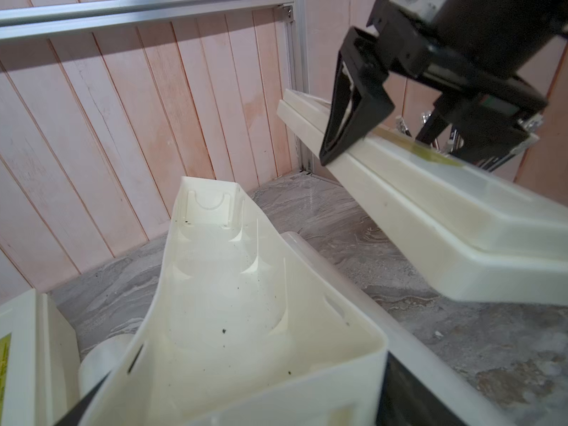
What's the camera depth reading for the surface at (399, 185)? Use inches. No need to be exact. Don't use digits.

six inches

Range to the surface at (139, 132)? Use inches. No need to be exact. Don't use digits.

eighteen inches

Depth ordering question: the surface at (466, 344) in front of the surface at (491, 97) relative to the camera? Write 1 for yes and 0 for no.

0

Which of the surface at (288, 39) and the surface at (90, 68) is the camera farther from?

the surface at (288, 39)

What distance is the surface at (191, 124) from the camera at? Use inches. No need to be exact. Don't use digits.

twenty inches

What is the direct line distance between the surface at (288, 39) and the surface at (90, 68)? Use inches. No need to be exact. Don't use digits.

seventeen inches

